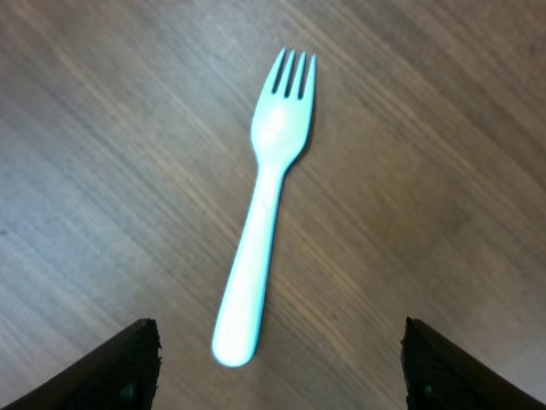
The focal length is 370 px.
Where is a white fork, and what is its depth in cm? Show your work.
Location: (283, 113)
Endpoints: (232, 366), (294, 56)
Apparent span = sqrt((294 - 232)**2 + (366 - 56)**2) = 316 px
True span ~ 15.6 cm
Depth = focal length * true span / apparent span = 370 * 15.6 / 316 = 18.3 cm
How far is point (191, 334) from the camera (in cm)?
19.5
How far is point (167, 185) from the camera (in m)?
0.186
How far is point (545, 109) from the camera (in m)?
0.171
